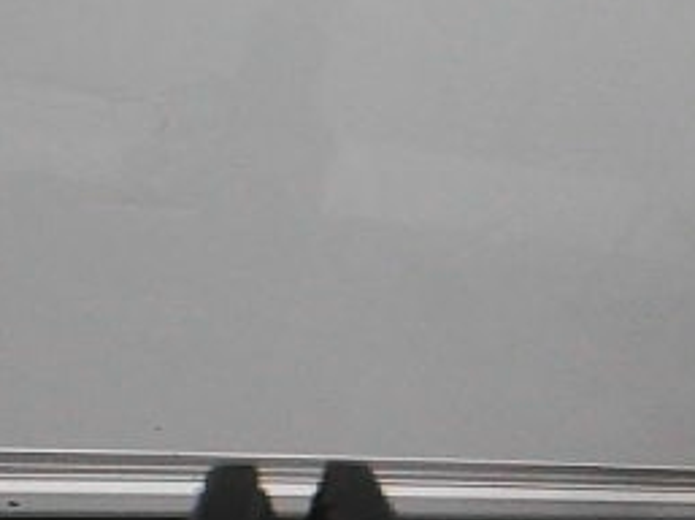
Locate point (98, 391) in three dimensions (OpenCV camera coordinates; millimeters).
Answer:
(-64, 34, 344)

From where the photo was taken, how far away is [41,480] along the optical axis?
0.352 metres

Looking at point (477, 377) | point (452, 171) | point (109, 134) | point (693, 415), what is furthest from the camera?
point (693, 415)

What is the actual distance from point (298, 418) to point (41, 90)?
0.127 m

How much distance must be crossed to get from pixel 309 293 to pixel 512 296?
0.061 meters

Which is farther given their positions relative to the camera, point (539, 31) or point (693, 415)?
point (693, 415)

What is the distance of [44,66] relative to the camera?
0.947 feet

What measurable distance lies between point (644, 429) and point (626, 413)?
0.012 metres

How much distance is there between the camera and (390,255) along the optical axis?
13.83 inches

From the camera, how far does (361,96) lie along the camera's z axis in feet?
1.052

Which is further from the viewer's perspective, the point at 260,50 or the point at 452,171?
the point at 452,171

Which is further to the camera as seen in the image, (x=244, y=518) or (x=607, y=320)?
(x=607, y=320)

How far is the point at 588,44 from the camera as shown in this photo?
334mm

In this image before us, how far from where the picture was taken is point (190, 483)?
0.370 meters

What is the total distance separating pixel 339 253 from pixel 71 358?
0.073 m

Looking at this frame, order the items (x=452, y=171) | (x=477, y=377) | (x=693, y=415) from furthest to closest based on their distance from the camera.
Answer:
(x=693, y=415) → (x=477, y=377) → (x=452, y=171)

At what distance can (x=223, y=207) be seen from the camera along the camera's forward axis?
0.325m

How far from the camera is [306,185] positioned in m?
0.330

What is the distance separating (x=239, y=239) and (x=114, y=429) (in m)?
0.064

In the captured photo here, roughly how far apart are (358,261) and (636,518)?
6.06 inches

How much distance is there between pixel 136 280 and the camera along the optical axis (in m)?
0.329

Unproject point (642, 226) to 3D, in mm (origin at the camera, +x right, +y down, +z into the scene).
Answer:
(82, -10, 375)

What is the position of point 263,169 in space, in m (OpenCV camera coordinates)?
(-0.020, -0.022, 0.323)
